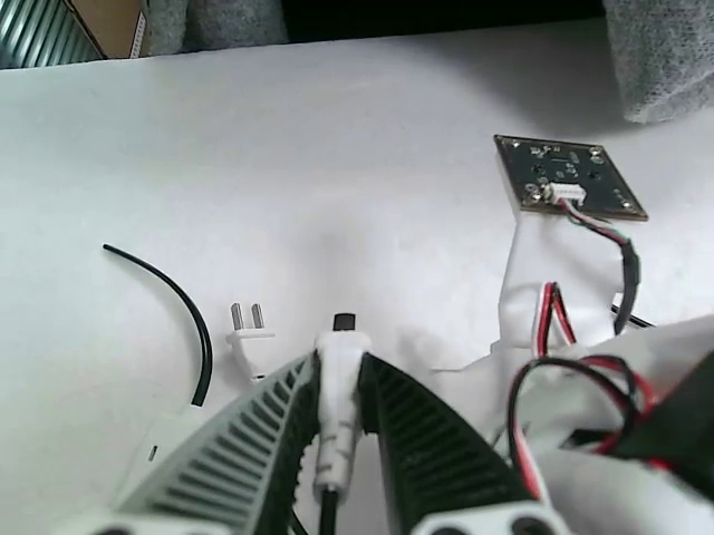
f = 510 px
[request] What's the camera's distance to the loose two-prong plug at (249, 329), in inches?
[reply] Looks like 9.1 inches.
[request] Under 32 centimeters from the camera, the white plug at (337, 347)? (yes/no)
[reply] yes
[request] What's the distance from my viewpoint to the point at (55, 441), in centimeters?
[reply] It's 22.3 centimeters away.
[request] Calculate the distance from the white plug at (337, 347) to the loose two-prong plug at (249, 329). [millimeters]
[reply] Straight line: 109 millimeters.
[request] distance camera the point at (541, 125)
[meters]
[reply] Depth: 0.287 meters.
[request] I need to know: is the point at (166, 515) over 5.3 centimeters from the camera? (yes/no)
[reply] yes
